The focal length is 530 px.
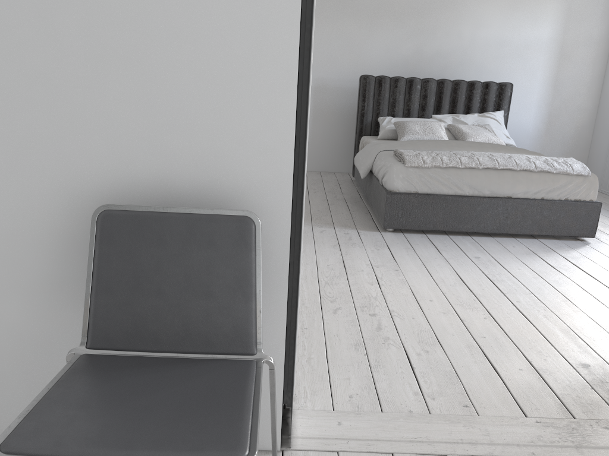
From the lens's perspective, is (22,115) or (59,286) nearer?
(22,115)

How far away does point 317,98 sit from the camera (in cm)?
621

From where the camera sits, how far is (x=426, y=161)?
3.92 metres

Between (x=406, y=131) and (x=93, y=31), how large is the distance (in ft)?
13.7

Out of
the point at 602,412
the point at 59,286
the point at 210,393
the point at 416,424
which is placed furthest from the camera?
the point at 602,412

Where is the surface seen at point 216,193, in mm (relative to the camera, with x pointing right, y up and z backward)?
(-237, 87, -1416)

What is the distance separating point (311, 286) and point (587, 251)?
7.29ft

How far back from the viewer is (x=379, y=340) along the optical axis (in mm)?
2374

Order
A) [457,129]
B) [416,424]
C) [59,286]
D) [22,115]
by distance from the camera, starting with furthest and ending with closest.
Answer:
[457,129], [416,424], [59,286], [22,115]

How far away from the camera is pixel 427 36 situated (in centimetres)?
604

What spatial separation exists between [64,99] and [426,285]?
7.37 ft

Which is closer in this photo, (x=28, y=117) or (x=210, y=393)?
(x=210, y=393)

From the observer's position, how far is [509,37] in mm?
6059

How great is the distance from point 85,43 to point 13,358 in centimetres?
92

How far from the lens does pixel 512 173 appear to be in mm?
3929

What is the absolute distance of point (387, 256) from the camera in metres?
3.50

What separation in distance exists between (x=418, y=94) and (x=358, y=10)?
121 centimetres

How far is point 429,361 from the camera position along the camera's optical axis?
7.28 feet

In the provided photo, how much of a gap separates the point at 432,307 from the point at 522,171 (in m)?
1.75

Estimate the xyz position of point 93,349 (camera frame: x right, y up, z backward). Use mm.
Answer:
(-526, -308, -1316)

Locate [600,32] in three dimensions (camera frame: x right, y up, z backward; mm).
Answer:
(3400, 2224, -6061)

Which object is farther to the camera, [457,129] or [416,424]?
[457,129]

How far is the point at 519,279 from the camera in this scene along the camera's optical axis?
3.20 meters
